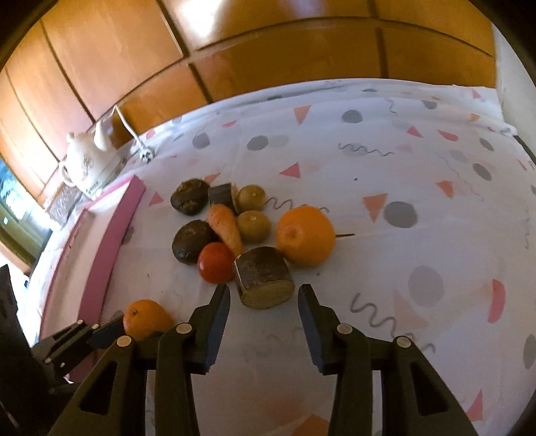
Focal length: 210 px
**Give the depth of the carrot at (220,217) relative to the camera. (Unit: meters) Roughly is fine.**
I'd say 0.16 m.

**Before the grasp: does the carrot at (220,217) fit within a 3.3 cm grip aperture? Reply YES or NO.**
YES

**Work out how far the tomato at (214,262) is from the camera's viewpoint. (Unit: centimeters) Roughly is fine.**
I'd say 14 cm.

